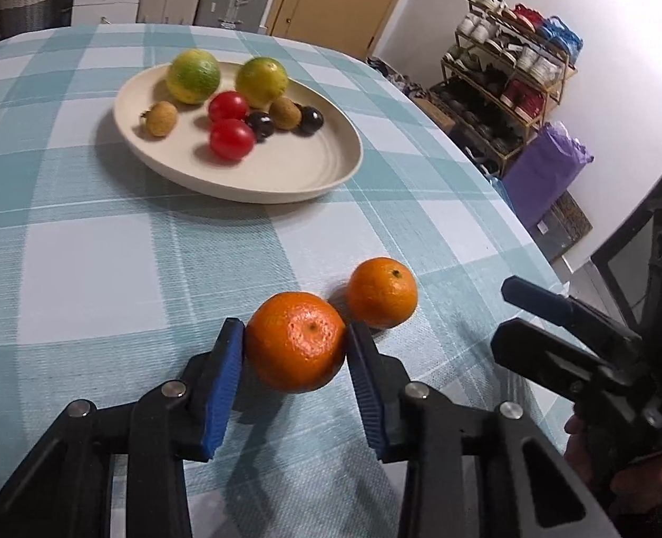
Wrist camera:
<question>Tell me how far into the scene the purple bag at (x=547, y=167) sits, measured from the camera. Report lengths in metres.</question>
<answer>1.338 m.</answer>
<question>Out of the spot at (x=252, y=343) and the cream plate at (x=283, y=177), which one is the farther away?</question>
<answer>The cream plate at (x=283, y=177).</answer>
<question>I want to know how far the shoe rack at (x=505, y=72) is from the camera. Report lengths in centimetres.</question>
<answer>150.0 cm.</answer>
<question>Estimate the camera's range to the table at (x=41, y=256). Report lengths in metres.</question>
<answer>0.133 m.</answer>
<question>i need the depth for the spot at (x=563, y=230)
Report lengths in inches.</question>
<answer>59.0 in.</answer>
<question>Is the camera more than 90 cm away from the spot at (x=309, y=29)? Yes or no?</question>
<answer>Yes.</answer>
